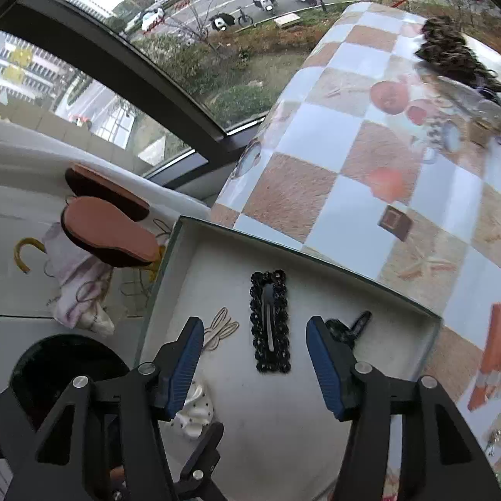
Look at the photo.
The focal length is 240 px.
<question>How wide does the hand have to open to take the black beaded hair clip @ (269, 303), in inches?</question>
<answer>1.1 in.</answer>
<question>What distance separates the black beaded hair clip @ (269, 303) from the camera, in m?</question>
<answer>0.177 m.</answer>
